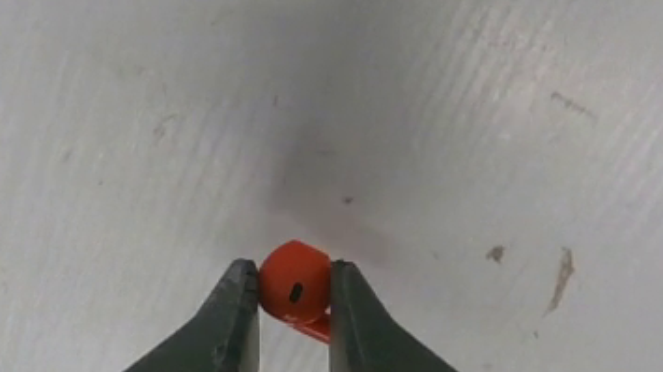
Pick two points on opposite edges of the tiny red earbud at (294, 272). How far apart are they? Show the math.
Physical span ≈ 1.8 cm
Edge pixels: (294, 240), (294, 328)
Span in pixels = 328 - 240 = 88 px
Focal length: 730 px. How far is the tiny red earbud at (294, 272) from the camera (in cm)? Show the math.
Depth = focal length × physical span / span in pixels = 730 × 1.8 / 88 = 14.9 cm
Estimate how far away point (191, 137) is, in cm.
15.8
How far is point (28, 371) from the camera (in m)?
0.182
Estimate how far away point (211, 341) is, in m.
0.099
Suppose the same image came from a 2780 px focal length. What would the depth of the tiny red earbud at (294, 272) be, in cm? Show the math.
Depth = focal length × physical span / span in pixels = 2780 × 1.8 / 88 = 56.9 cm
